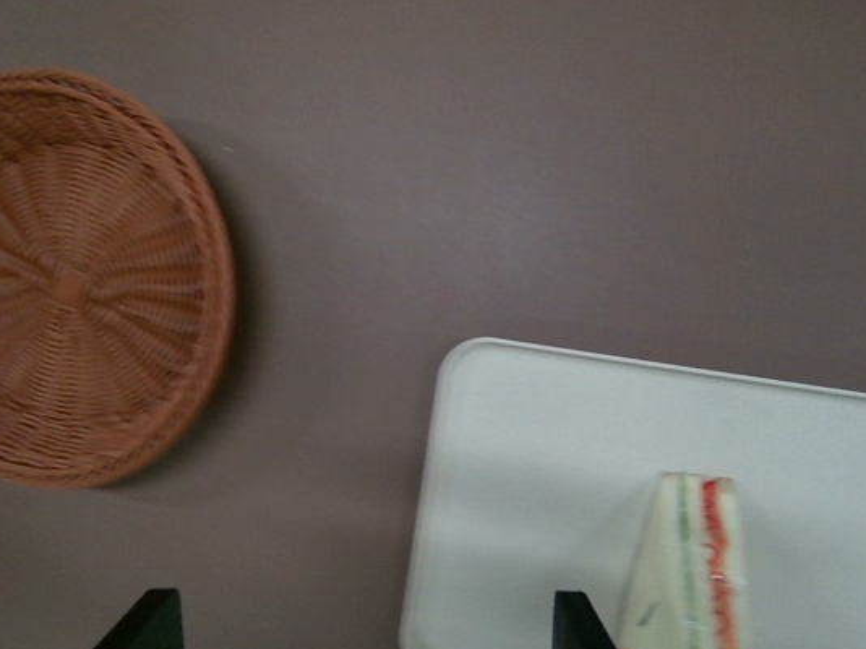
In the wrist view, how should the gripper be shifted to sit in line with the round woven basket seen at column 51, row 276, in cm? Answer in JSON. Count left and down as positive.
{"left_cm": 27.2, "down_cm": -9.0}
What distance along the pointing axis separates the jaws from the round woven basket seen at column 51, row 276, in cm? Answer in JSON.
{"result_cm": 34.2}
How far past the fingertips, in the pointing direction, is the pale tray seen at column 545, row 469, in cm? Answer in JSON.
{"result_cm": 29.3}
Which way to the pale tray seen at column 545, row 469 from the tool tip, left or right? Answer in JSON.
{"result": "right"}
